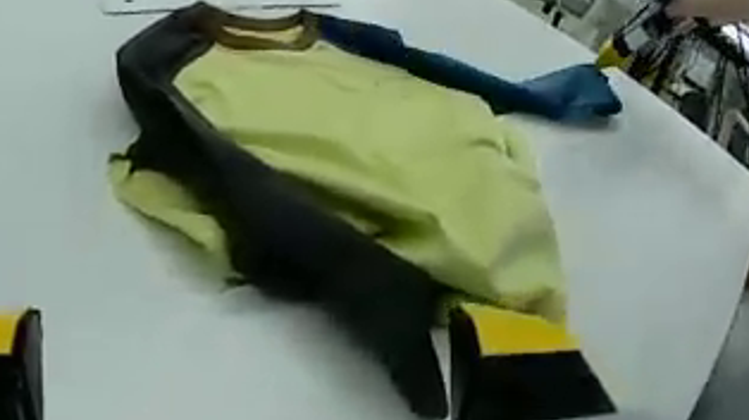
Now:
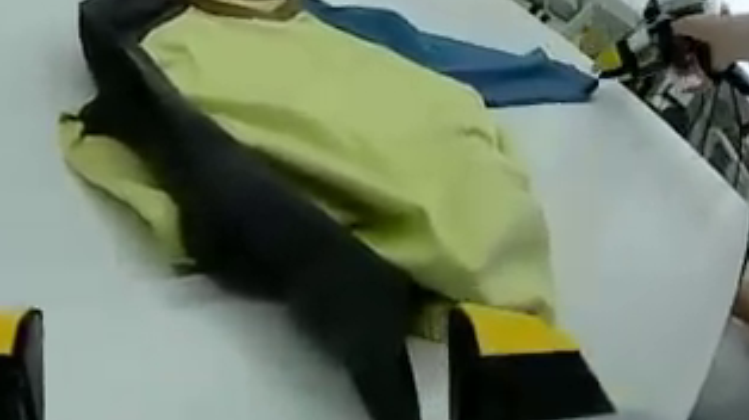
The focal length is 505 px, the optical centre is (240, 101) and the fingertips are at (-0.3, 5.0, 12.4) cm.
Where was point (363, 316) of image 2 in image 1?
[392, 314]
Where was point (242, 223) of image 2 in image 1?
[278, 239]
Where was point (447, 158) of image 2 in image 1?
[458, 168]
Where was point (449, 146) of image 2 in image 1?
[461, 157]
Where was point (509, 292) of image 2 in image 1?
[518, 282]
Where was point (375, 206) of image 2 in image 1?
[395, 216]
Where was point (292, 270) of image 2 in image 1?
[327, 276]
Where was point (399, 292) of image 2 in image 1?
[421, 290]
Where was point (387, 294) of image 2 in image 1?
[411, 293]
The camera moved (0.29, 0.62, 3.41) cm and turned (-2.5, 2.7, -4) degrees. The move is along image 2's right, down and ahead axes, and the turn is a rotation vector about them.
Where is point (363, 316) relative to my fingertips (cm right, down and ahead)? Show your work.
In image 1: (392, 314)
Lens distortion: too large to triangulate
Estimated depth ≈ 19.0 cm
Right of the camera ≈ 5.1 cm
Down from the camera ≈ 8.8 cm
From the fingertips = (right, down, depth) - fingertips = (5.1, 8.8, 19.0) - (-0.3, 5.0, 12.4) = (5.4, 3.8, 6.6) cm
Between the fingers? no
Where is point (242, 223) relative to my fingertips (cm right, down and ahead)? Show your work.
In image 1: (278, 239)
Lens distortion: small
Corrected for the turn = (278, 239) rotated by (2.5, -2.7, 4) degrees = (245, 217)
Disparity in y = 217 - 223 = -6 px, too small to triangulate
Estimated depth ≈ 20.9 cm
Right of the camera = (x - centre x) · depth / focal length = (242 - 240) · 20.9 / 505 = 0.1 cm
Down from the camera = (y - centre y) · depth / focal length = (223 - 101) · 20.9 / 505 = 5.0 cm
From the fingertips = (right, down, depth) - fingertips = (0.1, 5.0, 20.9) - (-0.3, 5.0, 12.4) = (0.4, 0.0, 8.5) cm
Between the fingers? no
